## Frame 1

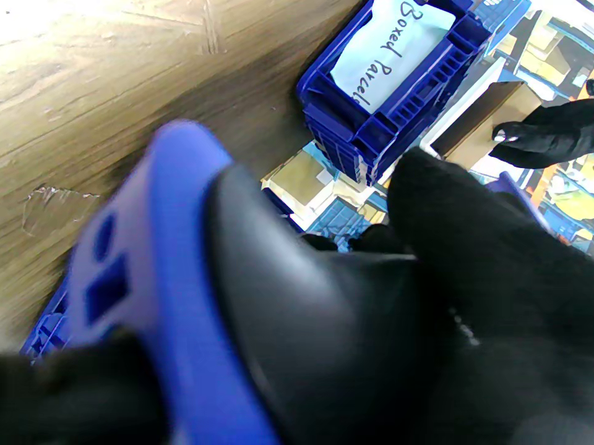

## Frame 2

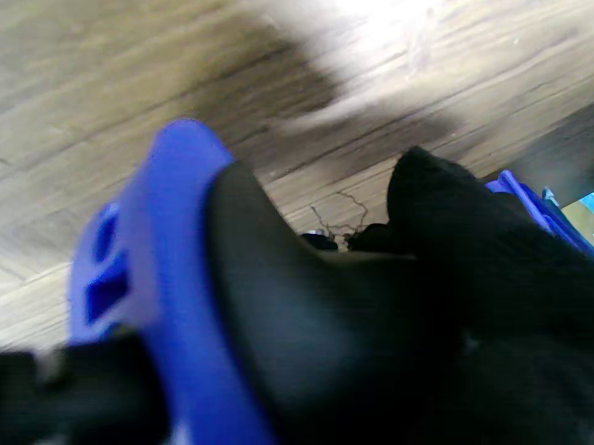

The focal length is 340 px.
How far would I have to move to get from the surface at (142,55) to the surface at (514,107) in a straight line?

~17 cm.

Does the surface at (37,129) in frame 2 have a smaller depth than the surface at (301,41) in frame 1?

Yes.

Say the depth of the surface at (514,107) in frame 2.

~17 cm.

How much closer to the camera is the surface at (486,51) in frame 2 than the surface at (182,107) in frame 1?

18 cm.

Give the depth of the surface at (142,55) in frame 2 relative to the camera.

~7 cm.

